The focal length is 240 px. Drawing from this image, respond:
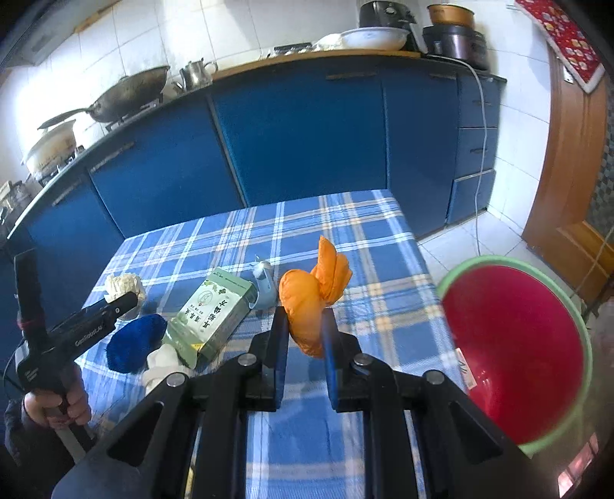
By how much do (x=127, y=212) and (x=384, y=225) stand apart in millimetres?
629

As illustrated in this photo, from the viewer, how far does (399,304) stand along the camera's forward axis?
19.9cm

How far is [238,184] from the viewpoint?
587mm

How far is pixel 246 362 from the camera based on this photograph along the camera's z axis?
7.3cm

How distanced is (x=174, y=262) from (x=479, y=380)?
57.1 cm

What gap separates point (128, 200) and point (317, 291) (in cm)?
61.8

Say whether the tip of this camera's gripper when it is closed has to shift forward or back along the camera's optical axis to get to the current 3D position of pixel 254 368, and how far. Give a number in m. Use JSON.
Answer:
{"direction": "back", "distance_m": 0.058}

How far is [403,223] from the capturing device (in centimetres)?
27.8

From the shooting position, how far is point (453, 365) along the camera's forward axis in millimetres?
143

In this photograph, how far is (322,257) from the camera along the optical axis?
0.451 feet

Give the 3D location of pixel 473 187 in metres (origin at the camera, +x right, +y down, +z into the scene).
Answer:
(0.833, -0.328, 0.908)

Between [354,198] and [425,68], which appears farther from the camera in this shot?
[425,68]

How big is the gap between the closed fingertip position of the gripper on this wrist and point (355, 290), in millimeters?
104

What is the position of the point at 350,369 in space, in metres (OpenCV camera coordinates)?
(0.016, 0.039, 0.073)

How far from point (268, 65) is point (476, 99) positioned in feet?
2.764

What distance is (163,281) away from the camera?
0.962 feet

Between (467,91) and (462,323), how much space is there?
0.878 m

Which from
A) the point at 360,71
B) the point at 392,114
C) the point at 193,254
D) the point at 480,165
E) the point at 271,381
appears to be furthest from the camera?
the point at 480,165

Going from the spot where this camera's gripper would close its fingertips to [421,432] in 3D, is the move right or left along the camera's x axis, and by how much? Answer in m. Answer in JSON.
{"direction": "right", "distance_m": 0.034}

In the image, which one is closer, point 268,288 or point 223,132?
point 268,288

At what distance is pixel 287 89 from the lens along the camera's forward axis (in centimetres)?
46.5

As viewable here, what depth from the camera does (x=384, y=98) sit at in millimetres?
548

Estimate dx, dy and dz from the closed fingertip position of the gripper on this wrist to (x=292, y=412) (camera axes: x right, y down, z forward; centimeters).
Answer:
(-1.0, 8.2, 1.9)

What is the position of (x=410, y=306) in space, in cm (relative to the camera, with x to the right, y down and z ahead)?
(9.5, 4.8, 19.4)

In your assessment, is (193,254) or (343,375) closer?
(343,375)

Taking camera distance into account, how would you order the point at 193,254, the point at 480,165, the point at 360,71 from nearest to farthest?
the point at 193,254, the point at 360,71, the point at 480,165

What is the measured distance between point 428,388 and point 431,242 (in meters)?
1.091
